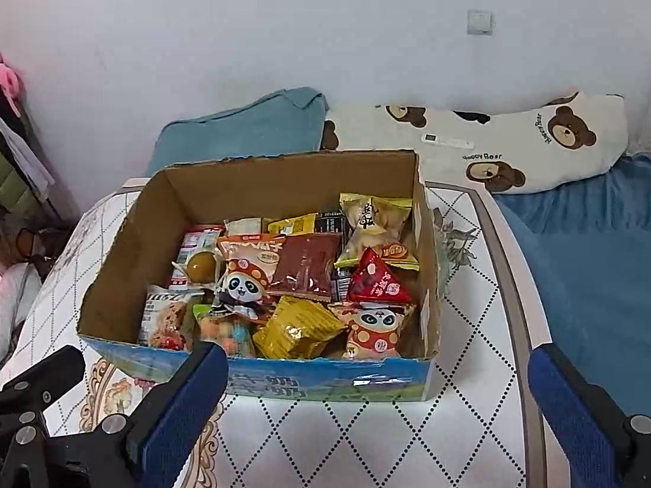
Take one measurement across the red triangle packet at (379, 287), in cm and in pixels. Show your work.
Real span ≈ 4.0 cm
Endpoints: (378, 303), (381, 259)
Span in the image = √((381 − 378)² + (303 − 259)²) = 44 px
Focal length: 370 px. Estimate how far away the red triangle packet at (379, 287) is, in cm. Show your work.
Depth = focal length × real span ÷ span in the image = 370 × 4.0 ÷ 44 = 33.6 cm
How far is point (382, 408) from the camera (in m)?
0.30
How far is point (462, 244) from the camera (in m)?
0.42
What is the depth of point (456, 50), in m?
0.95
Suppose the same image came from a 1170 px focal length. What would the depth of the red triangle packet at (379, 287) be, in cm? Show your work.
Depth = focal length × real span ÷ span in the image = 1170 × 4.0 ÷ 44 = 106.4 cm
